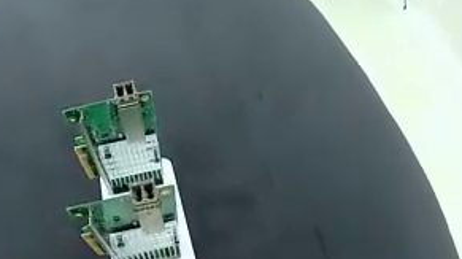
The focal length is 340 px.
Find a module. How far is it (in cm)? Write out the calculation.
Position in the image: (116, 148)
Opposite edges: (73, 148), (155, 129)
Size in the image = sqrt((155 - 73)^2 + (148 - 129)^2) = 84 px
Physical size: about 6.7 cm
Distance from the camera = focal length * physical size / size in the image = 340 * 6.7 / 84 = 27.1 cm
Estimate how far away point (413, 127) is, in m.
1.334
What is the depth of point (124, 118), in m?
0.239
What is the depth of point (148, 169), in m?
0.303
